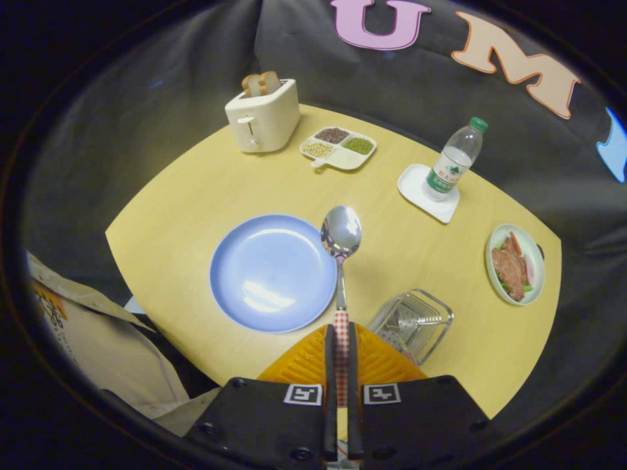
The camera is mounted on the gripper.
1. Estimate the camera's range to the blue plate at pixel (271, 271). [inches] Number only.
13.7
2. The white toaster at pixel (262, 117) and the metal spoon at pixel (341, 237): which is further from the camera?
white toaster
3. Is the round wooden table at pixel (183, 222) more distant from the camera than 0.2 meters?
yes
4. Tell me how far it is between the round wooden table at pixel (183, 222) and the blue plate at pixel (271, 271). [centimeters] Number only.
26.1
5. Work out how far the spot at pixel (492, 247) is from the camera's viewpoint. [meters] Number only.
0.326
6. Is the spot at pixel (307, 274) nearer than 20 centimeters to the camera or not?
no
